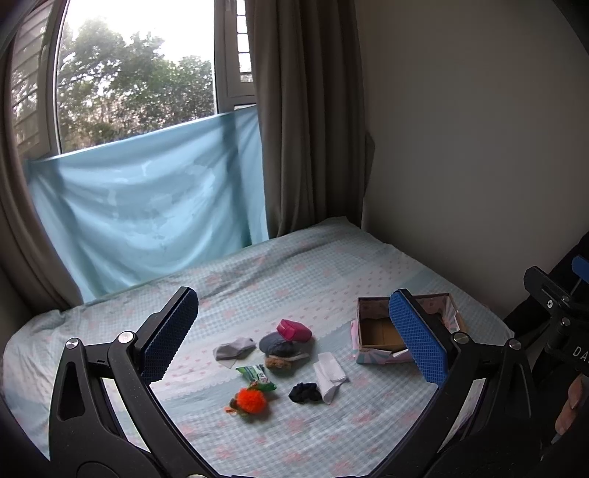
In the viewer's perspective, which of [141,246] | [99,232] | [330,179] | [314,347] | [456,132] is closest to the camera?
[314,347]

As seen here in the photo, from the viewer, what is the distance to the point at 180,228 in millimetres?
1060

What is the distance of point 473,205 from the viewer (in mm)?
707

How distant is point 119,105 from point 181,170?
18.61 inches

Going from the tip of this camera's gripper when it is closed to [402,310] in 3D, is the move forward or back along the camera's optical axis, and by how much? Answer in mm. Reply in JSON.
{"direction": "back", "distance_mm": 33}

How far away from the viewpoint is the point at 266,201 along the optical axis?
43.98 inches

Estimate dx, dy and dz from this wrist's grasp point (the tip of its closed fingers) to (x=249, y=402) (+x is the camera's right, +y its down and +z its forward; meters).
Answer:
(-0.108, 0.386, 0.282)

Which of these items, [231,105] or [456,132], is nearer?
[456,132]

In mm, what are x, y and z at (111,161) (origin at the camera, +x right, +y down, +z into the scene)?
(-835, -292, 753)

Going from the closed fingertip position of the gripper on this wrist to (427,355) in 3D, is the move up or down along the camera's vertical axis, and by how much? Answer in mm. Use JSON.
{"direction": "down", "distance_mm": 18}

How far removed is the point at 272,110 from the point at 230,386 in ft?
3.335

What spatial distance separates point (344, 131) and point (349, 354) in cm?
102.4

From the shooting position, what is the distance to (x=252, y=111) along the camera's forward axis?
3.355ft

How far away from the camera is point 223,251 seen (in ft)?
4.042

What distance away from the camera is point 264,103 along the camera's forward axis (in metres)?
0.871

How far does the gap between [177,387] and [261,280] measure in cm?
51.9

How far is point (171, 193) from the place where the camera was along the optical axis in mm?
975

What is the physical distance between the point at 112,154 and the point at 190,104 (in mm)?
439

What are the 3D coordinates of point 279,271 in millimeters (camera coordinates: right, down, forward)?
(-61, 186, 902)

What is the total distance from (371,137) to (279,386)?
1.163 m

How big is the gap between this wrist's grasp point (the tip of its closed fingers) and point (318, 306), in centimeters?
66.8

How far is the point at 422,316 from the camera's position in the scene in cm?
8.4

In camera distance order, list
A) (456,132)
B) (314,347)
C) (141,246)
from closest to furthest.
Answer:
(314,347), (456,132), (141,246)

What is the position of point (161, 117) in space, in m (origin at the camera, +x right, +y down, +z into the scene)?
(-0.618, -0.501, 0.828)

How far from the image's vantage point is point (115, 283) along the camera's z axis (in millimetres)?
917

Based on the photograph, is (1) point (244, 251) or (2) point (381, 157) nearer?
(1) point (244, 251)

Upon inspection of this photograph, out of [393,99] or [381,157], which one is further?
[381,157]
